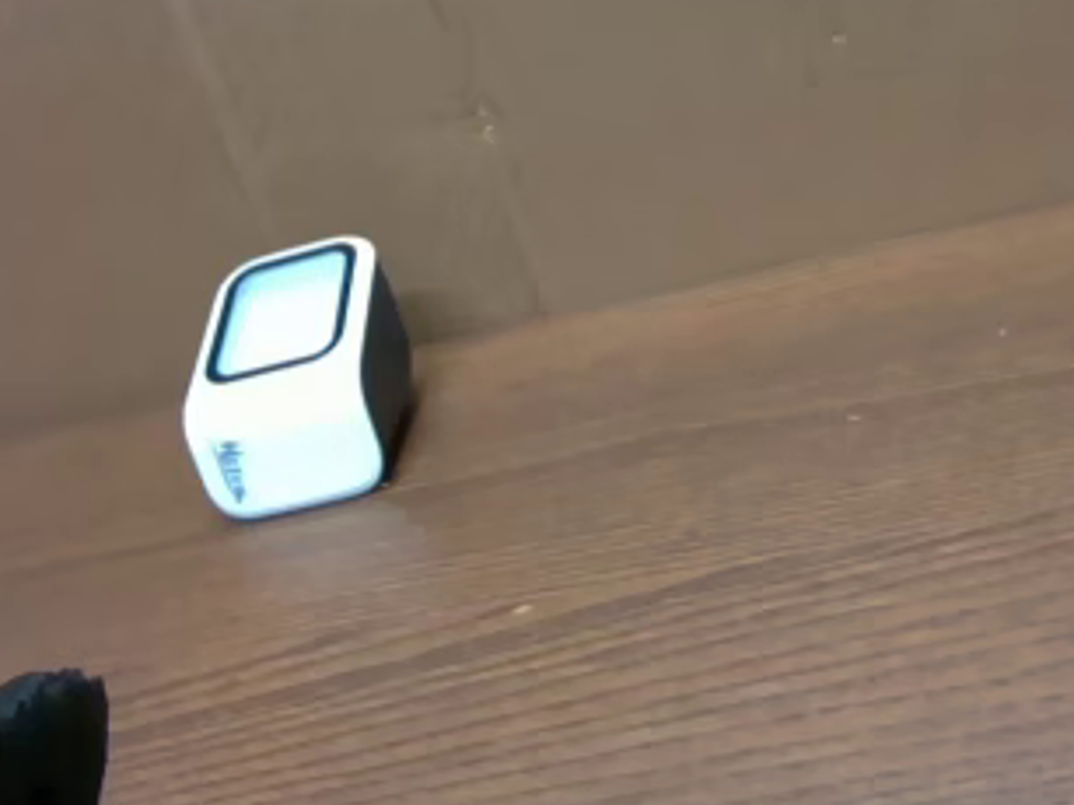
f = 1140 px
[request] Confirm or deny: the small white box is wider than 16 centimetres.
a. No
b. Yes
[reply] a.
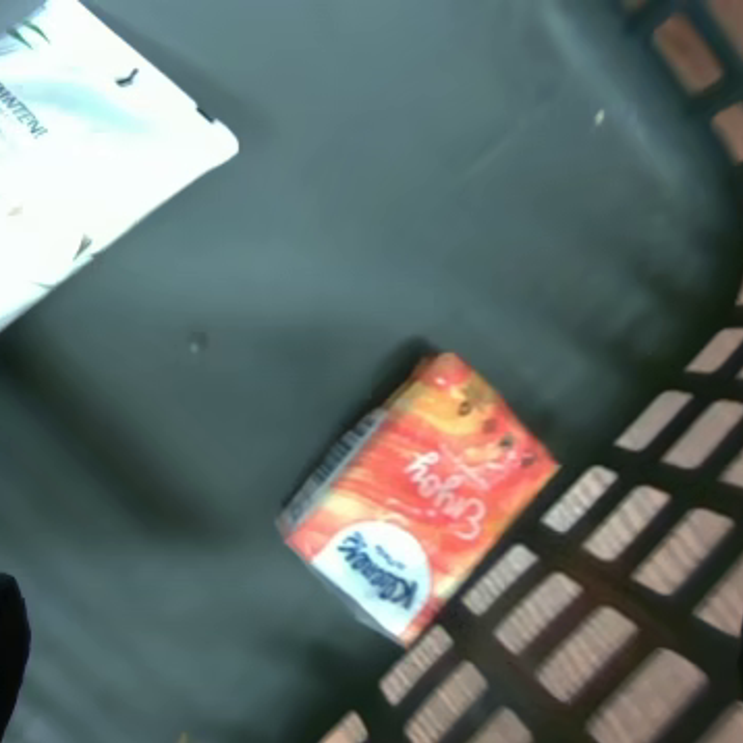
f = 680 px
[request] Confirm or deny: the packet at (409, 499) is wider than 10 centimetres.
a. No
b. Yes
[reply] a.
